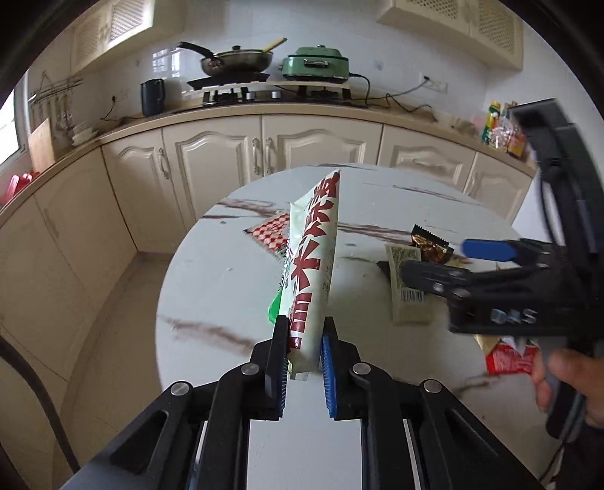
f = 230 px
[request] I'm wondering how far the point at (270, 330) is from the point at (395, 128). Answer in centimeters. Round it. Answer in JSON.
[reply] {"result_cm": 78}
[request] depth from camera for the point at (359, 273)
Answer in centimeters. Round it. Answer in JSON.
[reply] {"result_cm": 21}
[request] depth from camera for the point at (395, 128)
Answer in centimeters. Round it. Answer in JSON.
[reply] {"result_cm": 65}
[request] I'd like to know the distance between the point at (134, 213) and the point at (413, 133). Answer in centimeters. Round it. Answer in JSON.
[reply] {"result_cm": 128}
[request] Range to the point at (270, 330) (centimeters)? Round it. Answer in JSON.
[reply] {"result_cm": 17}
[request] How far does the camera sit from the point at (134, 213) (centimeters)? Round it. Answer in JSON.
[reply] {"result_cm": 95}
